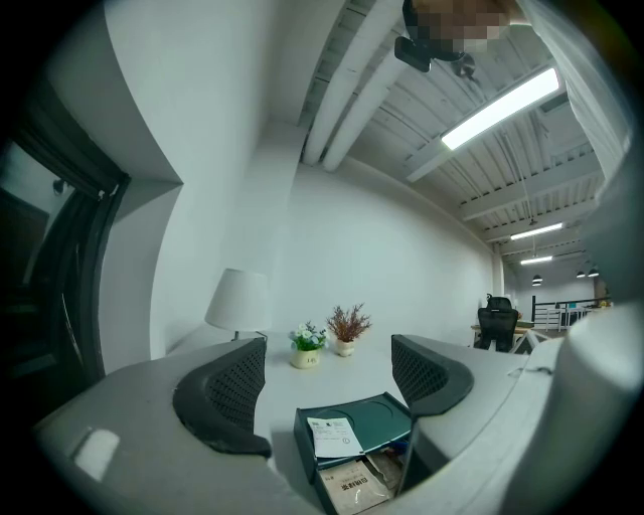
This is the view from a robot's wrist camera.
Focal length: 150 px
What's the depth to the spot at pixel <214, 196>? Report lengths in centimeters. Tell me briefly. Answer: Maybe 63.4 centimeters.
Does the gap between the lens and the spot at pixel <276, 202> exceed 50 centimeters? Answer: yes
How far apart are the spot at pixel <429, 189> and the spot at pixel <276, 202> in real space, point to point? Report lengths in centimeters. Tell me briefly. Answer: Approximately 224.5 centimeters.
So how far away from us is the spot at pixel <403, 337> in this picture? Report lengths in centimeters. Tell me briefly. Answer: 8.1 centimeters from the camera.
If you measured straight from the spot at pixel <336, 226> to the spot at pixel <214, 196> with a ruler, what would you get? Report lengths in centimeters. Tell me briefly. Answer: My estimate is 104.0 centimeters.
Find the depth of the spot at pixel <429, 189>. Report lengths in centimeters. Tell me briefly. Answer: 194.4 centimeters, roughly.
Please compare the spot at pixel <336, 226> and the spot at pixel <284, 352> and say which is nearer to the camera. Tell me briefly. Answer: Looks like the spot at pixel <284, 352>.
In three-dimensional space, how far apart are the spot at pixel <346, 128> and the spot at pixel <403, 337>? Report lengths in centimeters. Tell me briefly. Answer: That's roughly 142.7 centimeters.
